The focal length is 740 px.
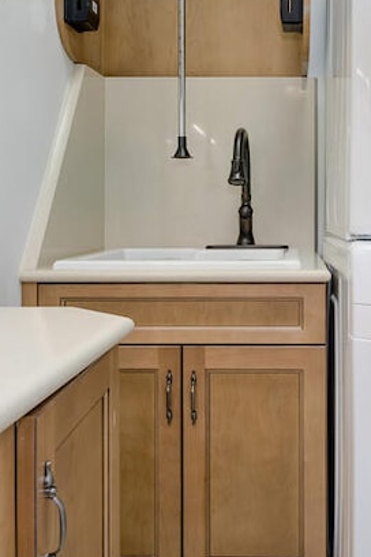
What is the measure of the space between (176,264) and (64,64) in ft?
2.48

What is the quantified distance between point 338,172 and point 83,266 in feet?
2.21

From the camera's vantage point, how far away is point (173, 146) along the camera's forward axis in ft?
8.21

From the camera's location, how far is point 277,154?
245 cm

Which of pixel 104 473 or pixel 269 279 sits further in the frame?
pixel 269 279

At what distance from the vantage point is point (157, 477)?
6.28 feet

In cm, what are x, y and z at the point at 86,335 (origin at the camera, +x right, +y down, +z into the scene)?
(-13, 7, 105)

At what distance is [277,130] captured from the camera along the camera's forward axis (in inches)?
96.2

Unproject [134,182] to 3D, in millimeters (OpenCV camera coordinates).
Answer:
(-171, -333, 2536)

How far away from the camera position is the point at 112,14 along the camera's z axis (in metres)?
2.51

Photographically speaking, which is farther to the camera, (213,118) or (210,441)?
(213,118)

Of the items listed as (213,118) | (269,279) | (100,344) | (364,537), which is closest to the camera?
(100,344)

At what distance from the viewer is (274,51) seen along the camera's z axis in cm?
243

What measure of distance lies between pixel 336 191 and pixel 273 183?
681 millimetres

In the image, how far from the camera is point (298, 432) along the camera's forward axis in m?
1.87

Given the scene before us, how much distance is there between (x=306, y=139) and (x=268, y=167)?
0.16 m

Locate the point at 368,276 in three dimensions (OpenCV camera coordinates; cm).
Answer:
(36, 0, 142)

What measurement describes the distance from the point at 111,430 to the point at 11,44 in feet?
3.45

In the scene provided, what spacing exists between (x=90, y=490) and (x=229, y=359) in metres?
0.85

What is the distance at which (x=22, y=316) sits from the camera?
4.07 feet

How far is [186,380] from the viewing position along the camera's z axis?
1886mm

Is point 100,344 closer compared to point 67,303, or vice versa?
point 100,344

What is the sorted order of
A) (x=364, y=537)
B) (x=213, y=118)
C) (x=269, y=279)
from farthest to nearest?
(x=213, y=118) → (x=269, y=279) → (x=364, y=537)
